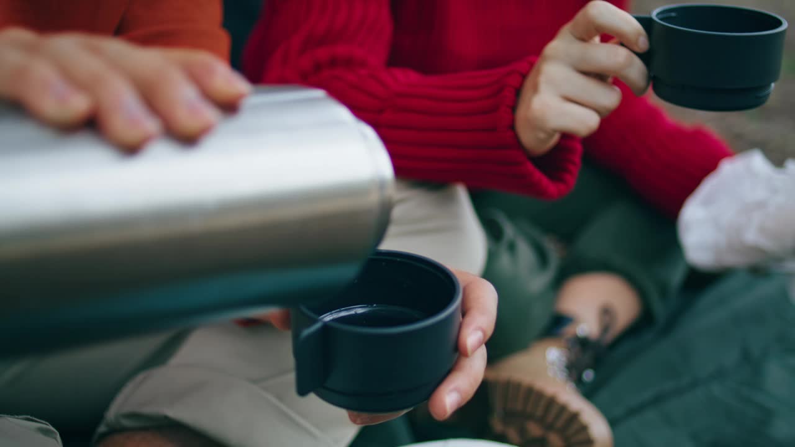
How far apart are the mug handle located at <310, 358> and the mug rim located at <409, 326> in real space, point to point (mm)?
51 millimetres
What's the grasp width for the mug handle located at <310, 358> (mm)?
15 millimetres
